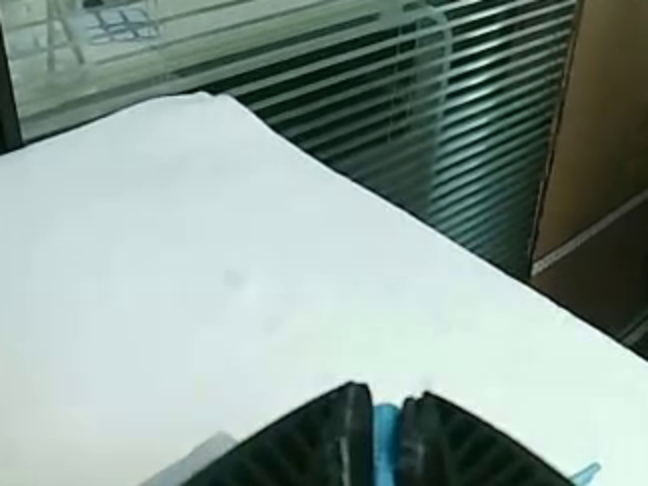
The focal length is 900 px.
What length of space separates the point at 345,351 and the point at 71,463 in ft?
0.55

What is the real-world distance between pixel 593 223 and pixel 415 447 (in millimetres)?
1356

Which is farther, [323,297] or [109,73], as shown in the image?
[109,73]

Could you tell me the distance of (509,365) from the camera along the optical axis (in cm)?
55.6

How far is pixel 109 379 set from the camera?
53.1cm

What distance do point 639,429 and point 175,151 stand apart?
0.42m

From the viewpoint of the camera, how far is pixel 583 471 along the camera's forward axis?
1.602 ft

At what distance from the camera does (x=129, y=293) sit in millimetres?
594

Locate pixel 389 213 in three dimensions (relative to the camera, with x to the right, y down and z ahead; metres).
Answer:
(0.049, -0.023, 0.686)

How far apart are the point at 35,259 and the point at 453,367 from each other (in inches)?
11.13

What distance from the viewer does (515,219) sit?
1.31m

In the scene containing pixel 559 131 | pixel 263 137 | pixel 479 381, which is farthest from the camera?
pixel 559 131

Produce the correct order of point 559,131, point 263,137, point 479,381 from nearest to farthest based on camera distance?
point 479,381, point 263,137, point 559,131

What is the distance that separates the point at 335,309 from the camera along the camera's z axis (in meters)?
0.59

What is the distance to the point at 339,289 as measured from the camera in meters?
0.61

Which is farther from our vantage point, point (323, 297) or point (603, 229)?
point (603, 229)

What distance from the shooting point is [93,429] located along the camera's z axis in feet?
1.64

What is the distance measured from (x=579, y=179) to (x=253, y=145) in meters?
0.70

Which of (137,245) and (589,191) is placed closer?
(137,245)

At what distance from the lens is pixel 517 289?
619 millimetres

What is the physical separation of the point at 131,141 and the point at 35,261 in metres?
0.16

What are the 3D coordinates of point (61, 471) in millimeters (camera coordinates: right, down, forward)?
(-132, 116, 475)

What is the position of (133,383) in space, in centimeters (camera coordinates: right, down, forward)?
(-10.8, 8.0, 52.8)
